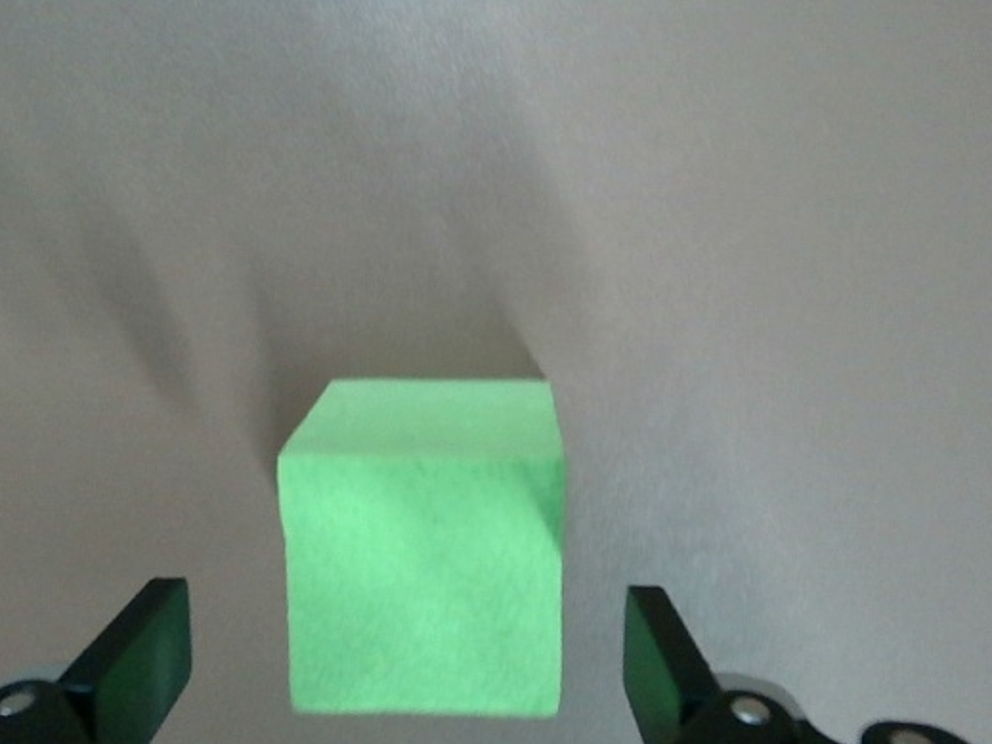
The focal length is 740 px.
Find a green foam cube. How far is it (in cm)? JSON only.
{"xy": [421, 486], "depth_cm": 15.3}
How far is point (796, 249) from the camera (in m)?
0.200
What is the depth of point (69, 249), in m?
0.203
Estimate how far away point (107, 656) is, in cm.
11.8
